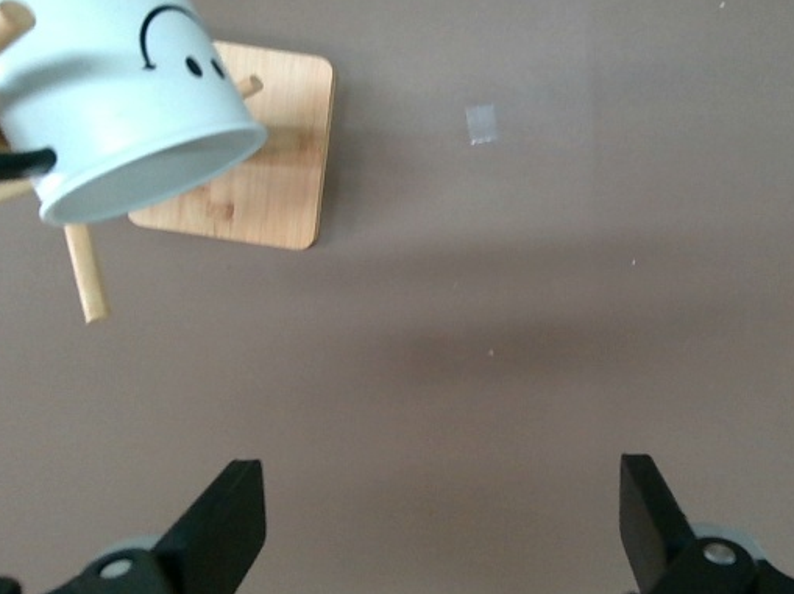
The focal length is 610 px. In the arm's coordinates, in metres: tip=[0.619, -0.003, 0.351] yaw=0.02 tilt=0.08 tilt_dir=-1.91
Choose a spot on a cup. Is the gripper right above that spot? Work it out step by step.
Cup: pixel (120, 72)
Going straight down, the gripper lands at: (483, 248)
Gap right in the image ≈ -0.127 m
Gap up in the image ≈ 0.118 m
Image right, in the arm's axes = (cos(yaw), sin(yaw)) = (cos(0.02), sin(0.02)) = (1.000, 0.020)
Image up, in the arm's axes = (-sin(yaw), cos(yaw)) = (-0.020, 1.000)
Move = gap right · image right + gap up · image up = -0.127 · (1.000, 0.020) + 0.118 · (-0.020, 1.000) = (-0.129, 0.115) m
Goal = tip + move = (0.619, -0.003) + (-0.129, 0.115) = (0.490, 0.112) m
Length of the move = √((-0.129)² + 0.115²) = 0.173 m
Lined up (within 0.02 m)? 0.173 ≥ 0.02, so no
